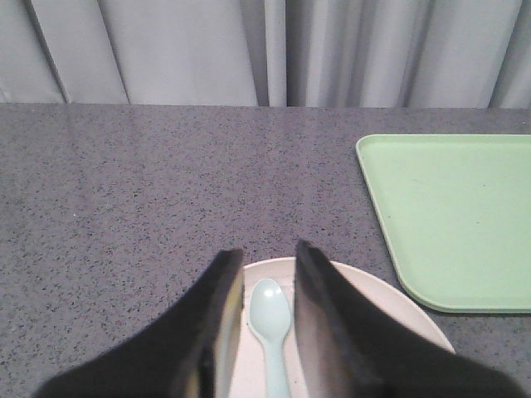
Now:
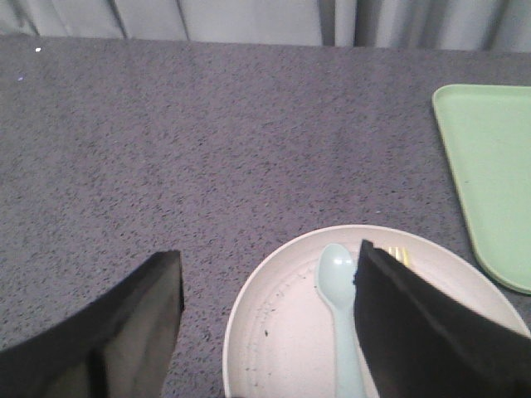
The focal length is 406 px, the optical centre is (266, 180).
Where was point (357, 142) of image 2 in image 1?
[289, 187]
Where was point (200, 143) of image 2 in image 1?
[135, 195]
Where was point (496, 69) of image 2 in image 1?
[412, 122]
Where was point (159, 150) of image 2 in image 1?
[92, 203]
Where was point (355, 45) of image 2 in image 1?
[288, 105]
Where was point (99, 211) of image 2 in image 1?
[21, 267]
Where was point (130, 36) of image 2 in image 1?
[70, 101]
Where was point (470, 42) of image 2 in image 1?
[388, 101]
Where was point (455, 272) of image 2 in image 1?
[380, 298]
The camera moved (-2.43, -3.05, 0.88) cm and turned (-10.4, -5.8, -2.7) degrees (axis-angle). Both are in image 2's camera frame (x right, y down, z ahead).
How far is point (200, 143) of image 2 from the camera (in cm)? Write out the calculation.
In image 1: (135, 195)
Lens distortion: small
Corrected for the turn = (135, 195) rotated by (10.4, 5.8, 2.7) degrees = (179, 116)
Disparity in y = 116 - 143 = -27 px
Pixels from centre = 116 - 180 = -64 px
Depth = (focal length * move down - pixels from centre * move ahead) / disparity = (406 * (-3.05) - (-64) * 0.88) / (-27) = (-1238.3 - (-56.32)) / (-27) = -1181.98 / (-27) = 43.8 cm
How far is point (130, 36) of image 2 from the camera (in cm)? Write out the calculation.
In image 1: (70, 101)
Lens distortion: small
Corrected for the turn = (70, 101) rotated by (10.4, 5.8, 2.7) degrees = (115, 18)
Disparity in y = 18 - 36 = -18 px
Pixels from centre = 18 - 180 = -162 px
Depth = (focal length * move down - pixels from centre * move ahead) / disparity = (406 * (-3.05) - (-162) * 0.88) / (-18) = (-1238.3 - (-142.56)) / (-18) = -1095.74 / (-18) = 60.9 cm
